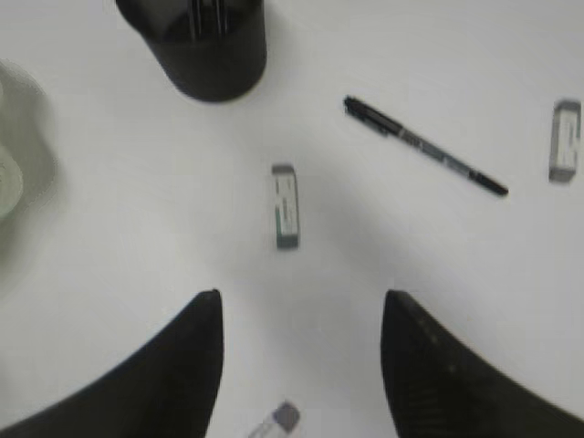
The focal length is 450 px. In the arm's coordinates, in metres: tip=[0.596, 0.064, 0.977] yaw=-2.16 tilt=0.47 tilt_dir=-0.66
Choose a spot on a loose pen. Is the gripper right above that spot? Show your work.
Loose pen: pixel (424, 145)
Spot straight below the gripper: (290, 280)
Gap right in the image ≈ 0.098 m
Gap up in the image ≈ 0.099 m
Image right, in the arm's axes = (cos(yaw), sin(yaw)) = (cos(-2.16), sin(-2.16)) = (-0.556, -0.831)
Image up, in the arm's axes = (-sin(yaw), cos(yaw)) = (0.831, -0.556)
Move = gap right × image right + gap up × image up = 0.098 × (-0.556, -0.831) + 0.099 × (0.831, -0.556) = (0.028, -0.136) m
Target = tip + move = (0.596, 0.064) + (0.028, -0.136) = (0.624, -0.072) m
Distance to move = √(0.028² + (-0.136)²) = 0.139 m
Lined up (within 0.02 m)? 0.139 ≥ 0.02, so no
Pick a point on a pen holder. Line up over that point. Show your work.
Pen holder: pixel (213, 46)
Spot straight below the gripper: (290, 280)
Gap right in the image ≈ -0.052 m
Gap up in the image ≈ 0.152 m
Image right, in the arm's axes = (cos(yaw), sin(yaw)) = (cos(-2.16), sin(-2.16)) = (-0.556, -0.831)
Image up, in the arm's axes = (-sin(yaw), cos(yaw)) = (0.831, -0.556)
Move = gap right × image right + gap up × image up = -0.052 × (-0.556, -0.831) + 0.152 × (0.831, -0.556) = (0.155, -0.041) m
Target = tip + move = (0.596, 0.064) + (0.155, -0.041) = (0.751, 0.023) m
Distance to move = √(0.155² + (-0.041)²) = 0.160 m
Lined up before moving (within 0.02 m)? 0.160 ≥ 0.02, so no
